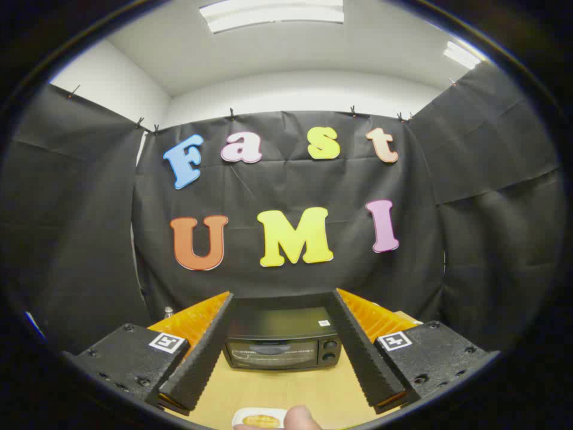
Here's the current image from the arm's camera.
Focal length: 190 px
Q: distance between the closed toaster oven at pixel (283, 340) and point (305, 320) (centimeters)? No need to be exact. 15 cm
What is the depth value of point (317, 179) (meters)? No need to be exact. 0.99 m
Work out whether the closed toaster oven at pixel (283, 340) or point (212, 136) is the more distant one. Point (212, 136)
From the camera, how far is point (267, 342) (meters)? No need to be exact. 0.40 m
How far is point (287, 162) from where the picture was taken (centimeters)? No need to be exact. 100 cm
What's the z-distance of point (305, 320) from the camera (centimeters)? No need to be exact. 53 cm
